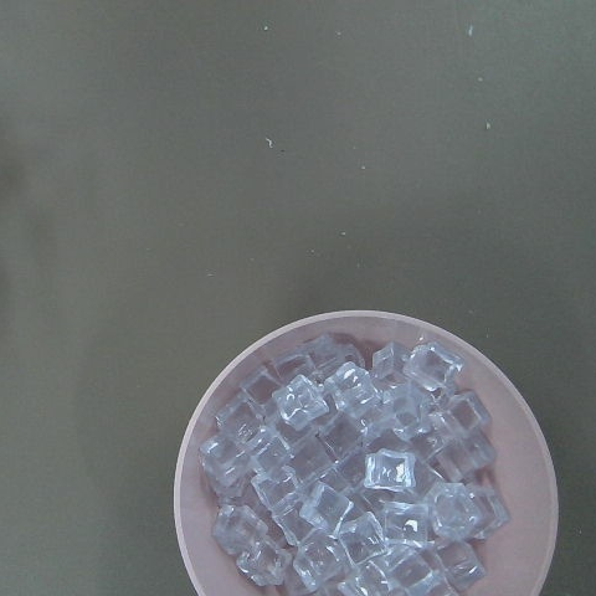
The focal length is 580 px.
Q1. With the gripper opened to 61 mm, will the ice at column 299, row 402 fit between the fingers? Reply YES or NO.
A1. YES

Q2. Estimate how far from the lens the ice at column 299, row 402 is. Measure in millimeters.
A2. 339 mm

